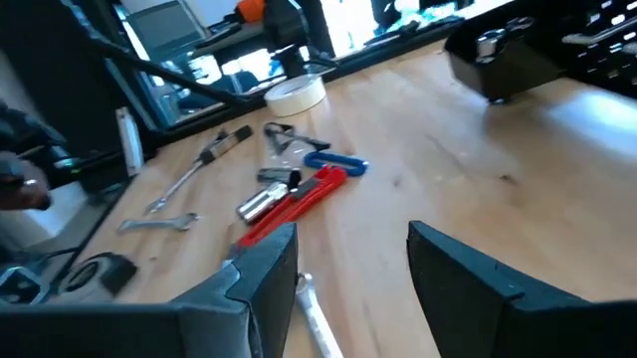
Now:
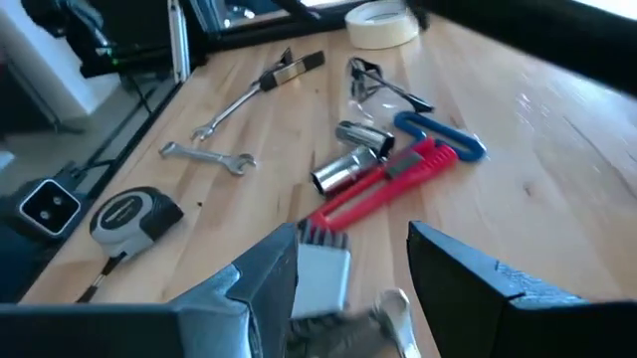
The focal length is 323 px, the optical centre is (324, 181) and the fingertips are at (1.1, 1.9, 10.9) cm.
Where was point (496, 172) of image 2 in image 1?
[375, 178]
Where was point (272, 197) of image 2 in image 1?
[211, 239]
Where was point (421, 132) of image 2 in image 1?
[323, 165]
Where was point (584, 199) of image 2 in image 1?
[432, 180]
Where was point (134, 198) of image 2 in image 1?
[94, 263]
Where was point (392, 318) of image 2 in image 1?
[298, 291]
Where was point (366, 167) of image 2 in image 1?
[280, 197]
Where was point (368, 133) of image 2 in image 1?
[281, 173]
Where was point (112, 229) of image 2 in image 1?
[74, 290]
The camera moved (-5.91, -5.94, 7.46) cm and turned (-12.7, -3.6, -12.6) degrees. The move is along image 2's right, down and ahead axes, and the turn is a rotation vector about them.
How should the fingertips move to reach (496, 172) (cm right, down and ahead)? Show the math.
Same point in image 1: (375, 178)
Lens distortion: small
With the camera's turn undone = (375, 178) rotated by (12.7, 3.6, 12.6) degrees = (405, 119)
Disparity in x = 405 - 496 = -91 px
Pixels from centre = 405 - 324 = 81 px
Depth = (focal length * move right - pixels from centre * move ahead) / disparity = (323 * (-5.91) - 81 * 7.46) / (-91) = (-1908.93 - 604.26) / (-91) = -2513.19 / (-91) = 27.6 cm
Right of the camera = (x - centre x) * depth / focal length = (496 - 324) * 27.6 / 323 = 14.7 cm
Down from the camera = (y - centre y) * depth / focal length = (172 - 181) * 27.6 / 323 = -0.8 cm
From the fingertips = (right, down, depth) - fingertips = (14.7, -0.8, 27.6) - (1.1, 1.9, 10.9) = (13.6, -2.7, 16.7) cm
Would the fingertips close on that exact spot? no
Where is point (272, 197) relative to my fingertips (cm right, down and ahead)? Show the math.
Same point in image 1: (211, 239)
Lens distortion: small
With the camera's turn undone = (211, 239) rotated by (12.7, 3.6, 12.6) degrees = (232, 144)
Disparity in y = 144 - 197 = -53 px
Pixels from centre = 144 - 181 = -37 px
Depth = (focal length * move down - pixels from centre * move ahead) / disparity = (323 * (-5.94) - (-37) * 7.46) / (-53) = (-1918.62 - (-276.02)) / (-53) = -1642.6 / (-53) = 31.0 cm
Right of the camera = (x - centre x) * depth / focal length = (272 - 324) * 31.0 / 323 = -5.0 cm
Down from the camera = (y - centre y) * depth / focal length = (197 - 181) * 31.0 / 323 = 1.5 cm
From the fingertips = (right, down, depth) - fingertips = (-5.0, 1.5, 31.0) - (1.1, 1.9, 10.9) = (-6.1, -0.4, 20.1) cm
Would the fingertips close on that exact spot? no
